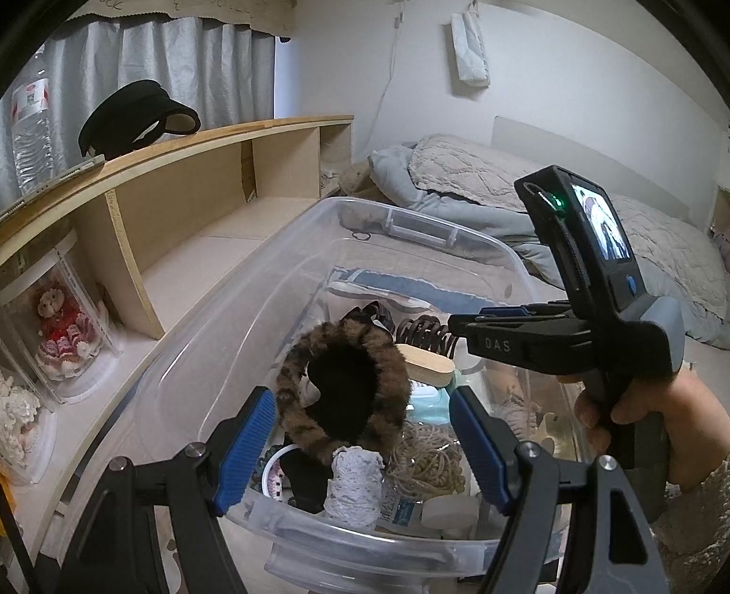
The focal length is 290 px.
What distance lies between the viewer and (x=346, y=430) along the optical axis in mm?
259

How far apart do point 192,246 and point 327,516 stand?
67.9 centimetres

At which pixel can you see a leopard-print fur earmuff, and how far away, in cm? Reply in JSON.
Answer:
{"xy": [344, 398], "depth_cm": 29.0}

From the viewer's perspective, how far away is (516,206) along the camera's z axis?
0.673m

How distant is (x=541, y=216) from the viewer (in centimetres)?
11.6

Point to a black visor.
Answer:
(135, 116)

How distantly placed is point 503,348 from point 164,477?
154 mm

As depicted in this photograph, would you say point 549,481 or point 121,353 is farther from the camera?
point 121,353

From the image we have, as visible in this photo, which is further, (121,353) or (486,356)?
(121,353)

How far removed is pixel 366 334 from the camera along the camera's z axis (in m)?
0.297

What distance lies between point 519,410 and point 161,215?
2.673 ft

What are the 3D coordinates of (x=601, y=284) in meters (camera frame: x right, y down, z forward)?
(0.100, -0.007, 0.093)

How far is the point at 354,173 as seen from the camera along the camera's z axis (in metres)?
0.864

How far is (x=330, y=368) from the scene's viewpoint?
31.8 centimetres

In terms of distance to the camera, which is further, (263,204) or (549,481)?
(263,204)

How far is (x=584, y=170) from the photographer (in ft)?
2.821

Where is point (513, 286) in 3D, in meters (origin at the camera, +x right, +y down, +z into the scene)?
(0.173, -0.014, 0.309)

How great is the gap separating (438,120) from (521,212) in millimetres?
558

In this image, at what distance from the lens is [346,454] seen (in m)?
0.213
